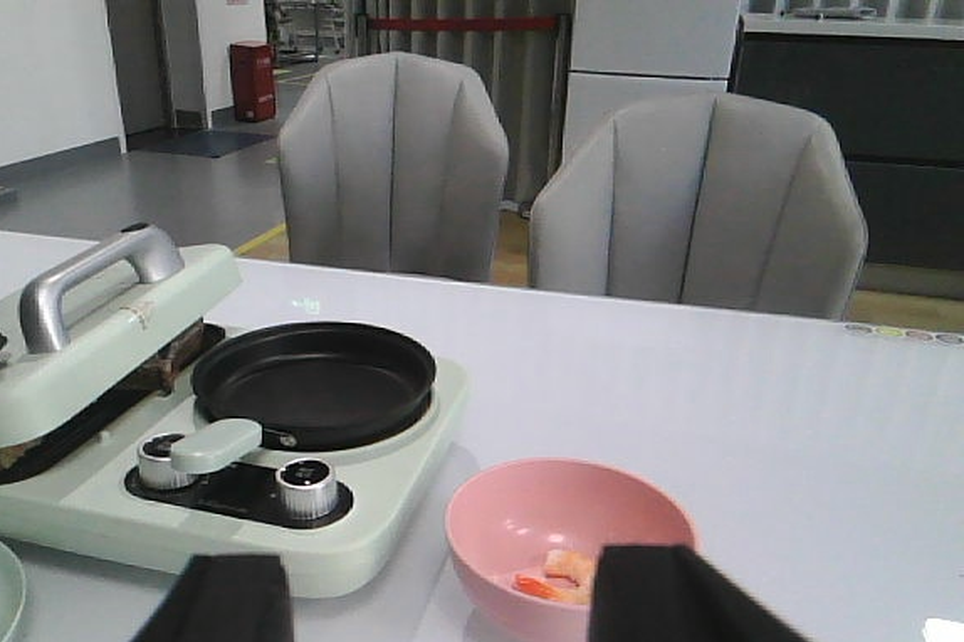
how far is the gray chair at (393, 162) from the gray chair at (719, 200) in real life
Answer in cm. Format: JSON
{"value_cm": 77.9}
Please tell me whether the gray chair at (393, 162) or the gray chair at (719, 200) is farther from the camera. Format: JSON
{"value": "gray chair at (393, 162)"}
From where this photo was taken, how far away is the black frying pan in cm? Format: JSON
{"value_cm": 59.1}
